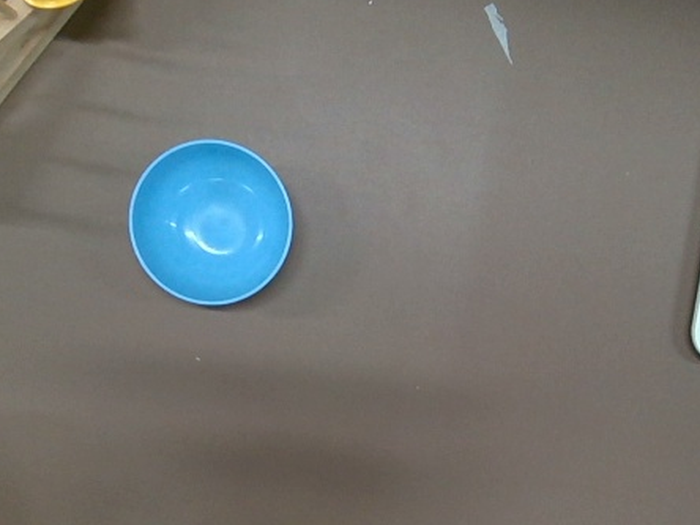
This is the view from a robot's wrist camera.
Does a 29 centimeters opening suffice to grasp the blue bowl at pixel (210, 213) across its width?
yep

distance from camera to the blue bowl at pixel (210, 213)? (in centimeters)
53.9

